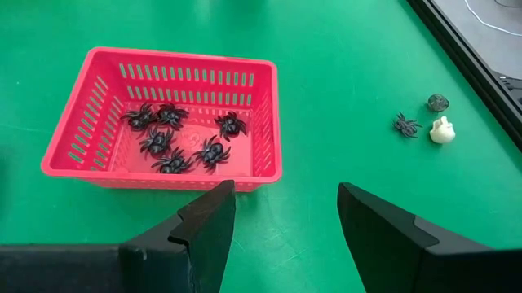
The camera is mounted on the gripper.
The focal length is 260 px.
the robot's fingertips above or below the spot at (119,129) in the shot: below
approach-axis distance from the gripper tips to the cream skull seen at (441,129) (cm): 17.3
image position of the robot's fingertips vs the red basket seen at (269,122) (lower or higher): lower
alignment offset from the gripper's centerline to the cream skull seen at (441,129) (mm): 177 right, 25 down
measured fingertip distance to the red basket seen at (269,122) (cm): 11.1
